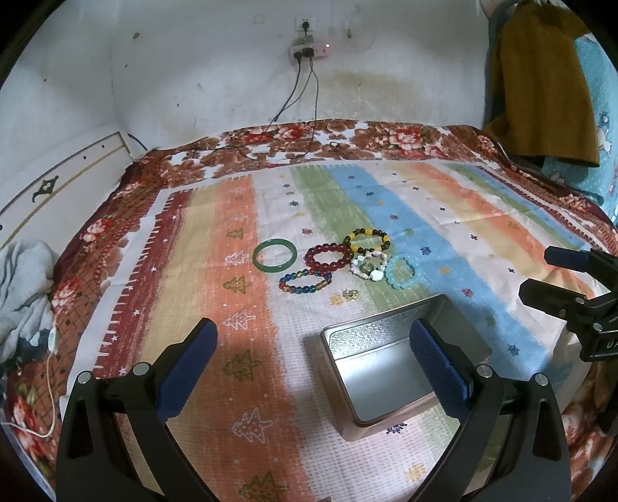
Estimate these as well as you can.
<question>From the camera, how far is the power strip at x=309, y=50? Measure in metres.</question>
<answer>Its depth is about 0.73 metres.</answer>
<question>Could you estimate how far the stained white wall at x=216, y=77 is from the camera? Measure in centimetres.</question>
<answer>About 80 centimetres.</answer>
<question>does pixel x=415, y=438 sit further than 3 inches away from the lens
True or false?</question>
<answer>True</answer>
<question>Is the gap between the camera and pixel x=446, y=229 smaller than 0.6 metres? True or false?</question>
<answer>True</answer>
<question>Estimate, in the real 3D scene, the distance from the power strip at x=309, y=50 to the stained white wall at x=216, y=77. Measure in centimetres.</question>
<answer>Estimated: 43 centimetres.</answer>
